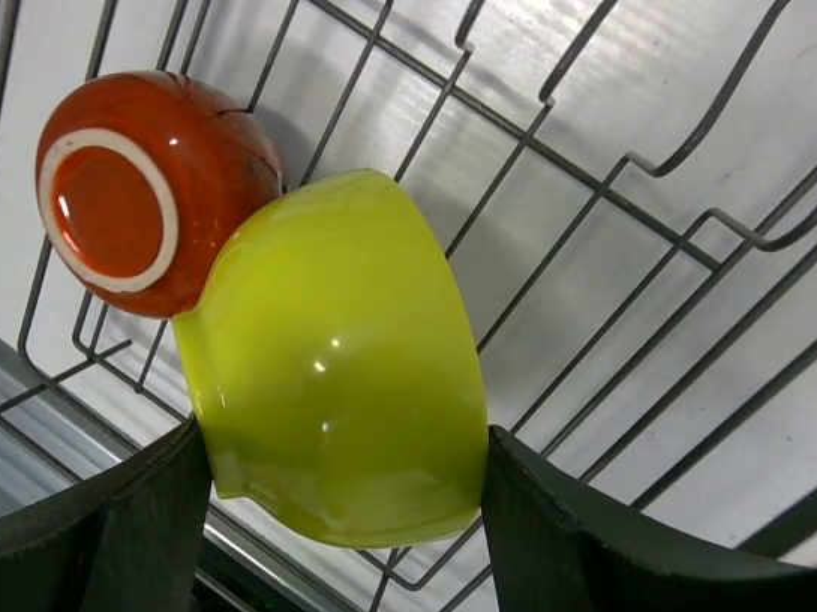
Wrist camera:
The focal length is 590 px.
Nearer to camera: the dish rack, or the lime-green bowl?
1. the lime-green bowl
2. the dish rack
1. the lime-green bowl
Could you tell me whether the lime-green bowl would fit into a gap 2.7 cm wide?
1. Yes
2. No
2. No
